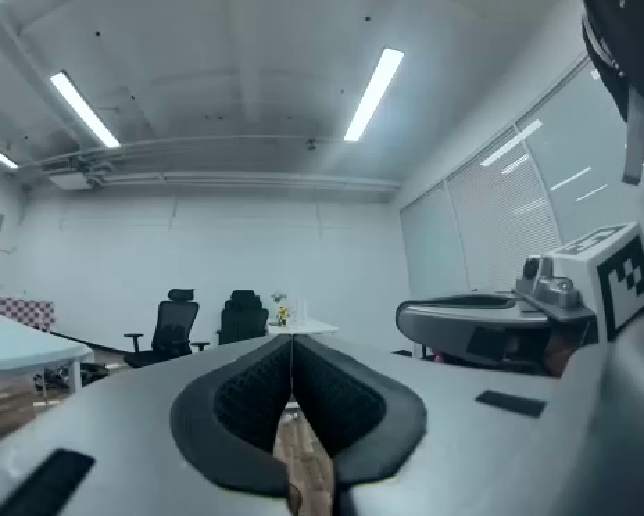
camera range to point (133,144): 1.8 m.
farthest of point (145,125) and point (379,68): Point (145,125).
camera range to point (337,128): 3.1 m.
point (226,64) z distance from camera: 1.7 m.
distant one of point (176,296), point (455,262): Point (455,262).
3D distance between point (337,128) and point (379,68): 1.7 m.
